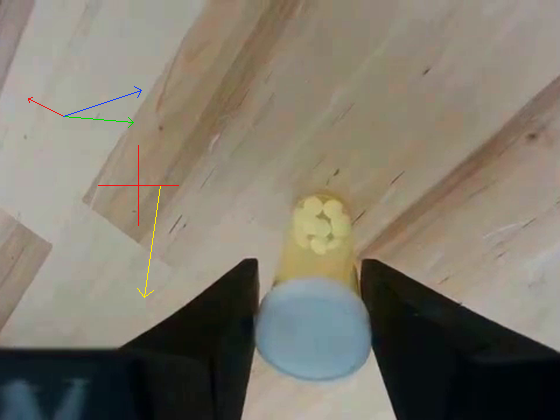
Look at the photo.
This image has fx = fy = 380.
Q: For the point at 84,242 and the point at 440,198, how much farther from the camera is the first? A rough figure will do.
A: 3cm.
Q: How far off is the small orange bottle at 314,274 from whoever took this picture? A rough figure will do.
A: 9cm.
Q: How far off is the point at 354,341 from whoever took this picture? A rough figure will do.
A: 8cm.
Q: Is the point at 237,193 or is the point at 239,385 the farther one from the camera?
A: The point at 237,193.
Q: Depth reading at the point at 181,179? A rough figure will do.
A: 14cm.
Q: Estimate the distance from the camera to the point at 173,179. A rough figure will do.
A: 14cm.
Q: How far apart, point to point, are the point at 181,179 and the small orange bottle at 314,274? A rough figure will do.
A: 7cm.
